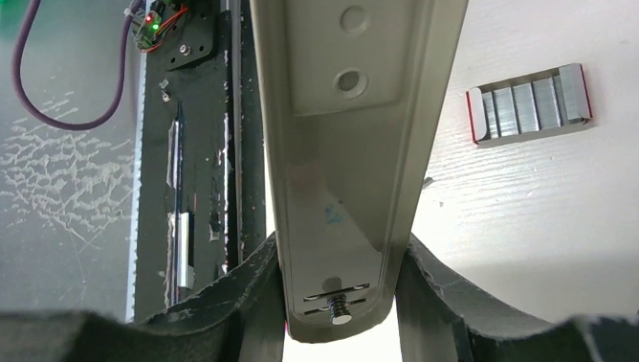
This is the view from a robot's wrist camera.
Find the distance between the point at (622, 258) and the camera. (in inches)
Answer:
8.9
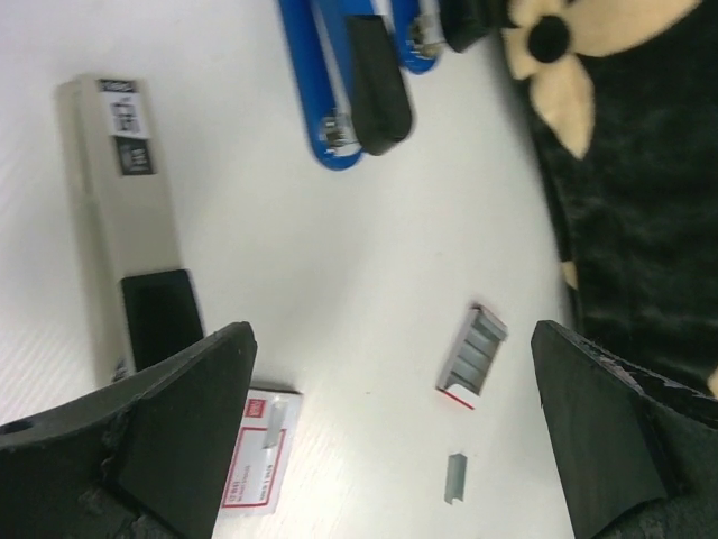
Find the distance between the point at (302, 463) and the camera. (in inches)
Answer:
11.6
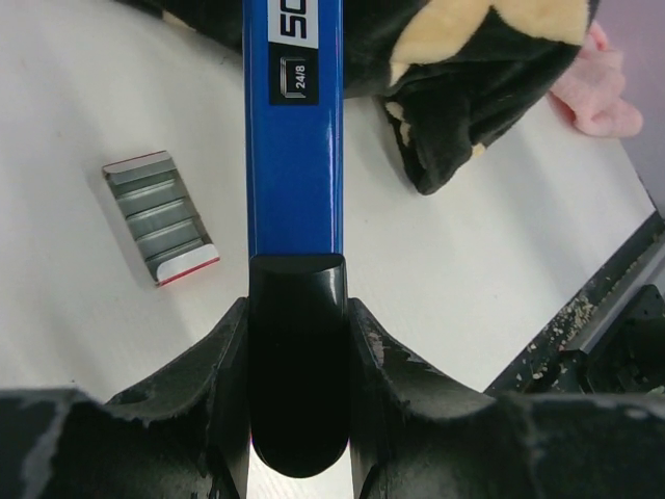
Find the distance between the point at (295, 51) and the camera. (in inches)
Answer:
4.5
